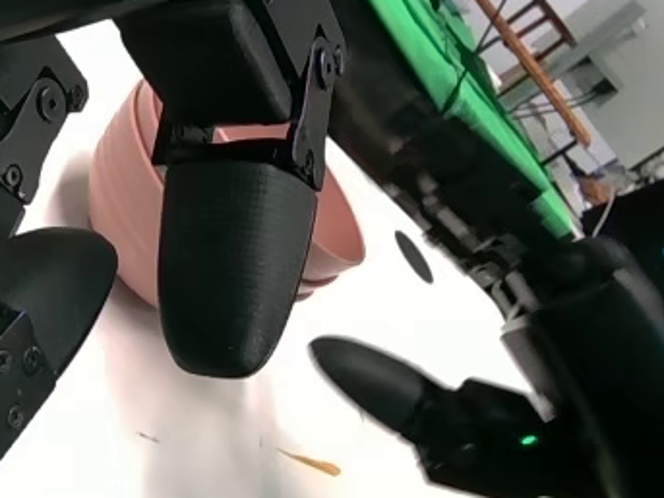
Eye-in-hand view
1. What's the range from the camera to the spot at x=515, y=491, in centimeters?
26.2 centimeters
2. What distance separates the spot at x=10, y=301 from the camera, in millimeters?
107 millimeters
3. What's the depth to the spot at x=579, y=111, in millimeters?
1767 millimeters
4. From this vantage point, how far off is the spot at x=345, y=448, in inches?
16.3 inches
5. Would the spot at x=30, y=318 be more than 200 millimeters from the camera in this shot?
no
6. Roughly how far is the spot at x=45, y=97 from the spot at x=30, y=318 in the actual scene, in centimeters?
5.4 centimeters
